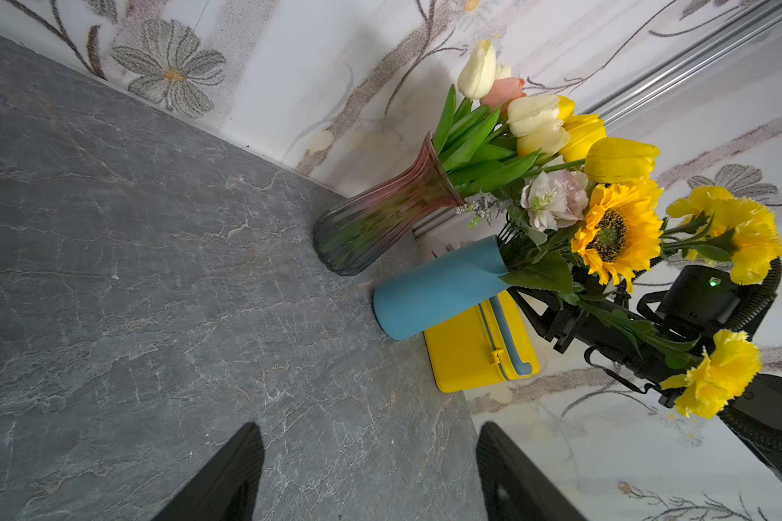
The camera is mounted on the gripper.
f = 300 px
The lateral offset of the blue vase from the gripper fingertips is 90 mm right.
Measured from the fingertips, the sunflower at column 616, row 243 is 296 mm away.
